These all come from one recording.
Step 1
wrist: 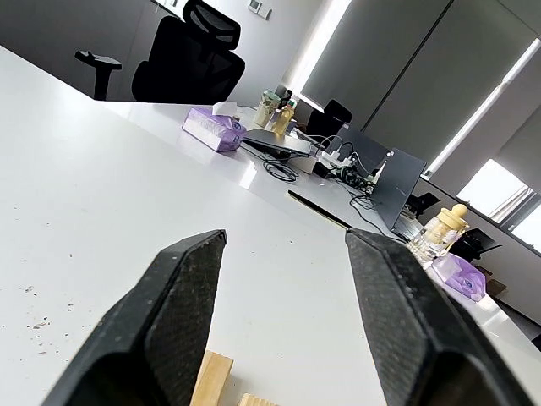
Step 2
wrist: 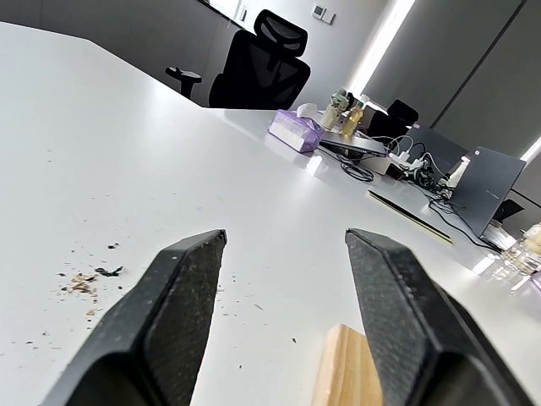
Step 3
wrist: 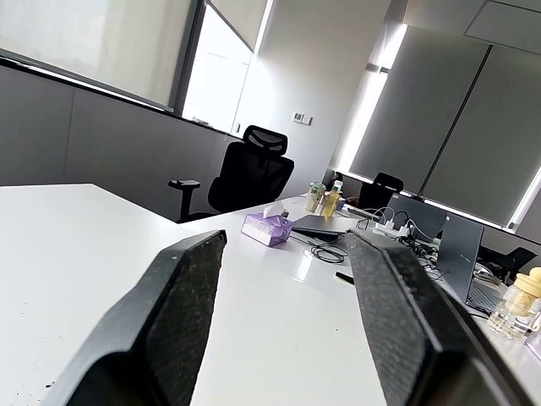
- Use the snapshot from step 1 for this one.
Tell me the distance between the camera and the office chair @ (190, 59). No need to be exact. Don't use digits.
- one hundred forty-four centimetres
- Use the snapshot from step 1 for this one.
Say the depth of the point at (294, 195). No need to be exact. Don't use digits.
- sixty-two centimetres
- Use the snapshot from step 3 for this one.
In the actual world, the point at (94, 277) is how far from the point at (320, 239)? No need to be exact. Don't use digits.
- sixty-six centimetres
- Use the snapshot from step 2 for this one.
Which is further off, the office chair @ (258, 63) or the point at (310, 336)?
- the office chair @ (258, 63)
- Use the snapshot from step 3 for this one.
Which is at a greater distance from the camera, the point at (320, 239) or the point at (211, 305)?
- the point at (320, 239)
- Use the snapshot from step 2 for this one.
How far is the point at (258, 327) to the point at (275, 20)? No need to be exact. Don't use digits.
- one hundred seventy-two centimetres
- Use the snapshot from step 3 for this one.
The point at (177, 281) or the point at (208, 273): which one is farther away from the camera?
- the point at (208, 273)
